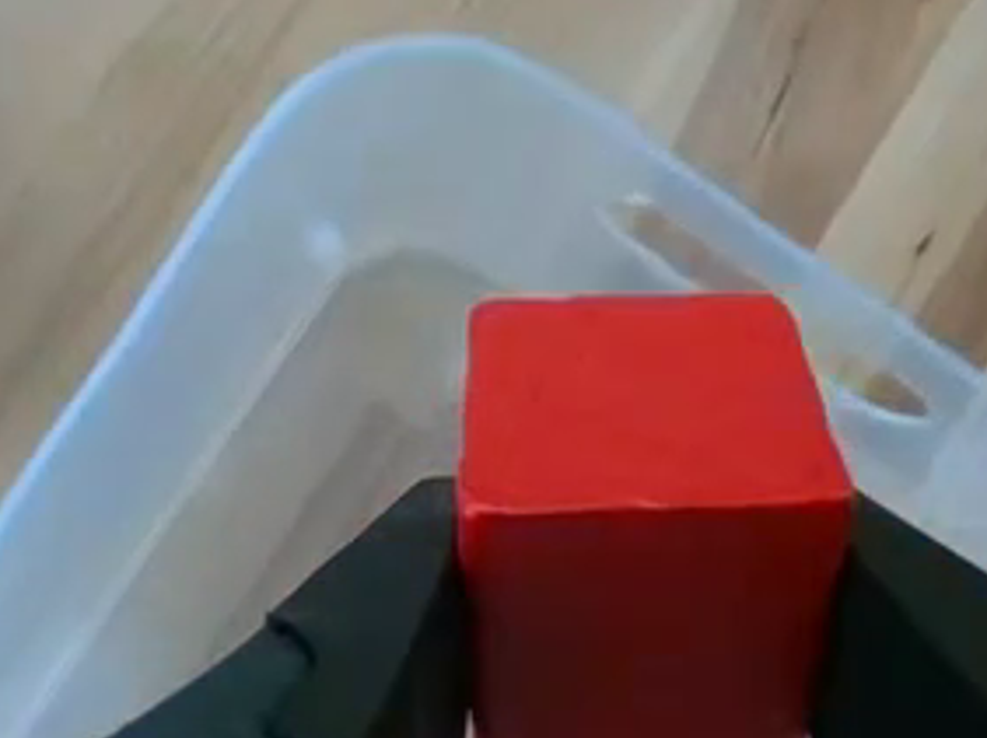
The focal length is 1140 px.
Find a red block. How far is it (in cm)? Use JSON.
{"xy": [645, 473], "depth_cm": 8.5}
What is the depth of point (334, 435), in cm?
21.0
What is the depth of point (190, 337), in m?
0.207
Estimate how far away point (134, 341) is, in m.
0.206
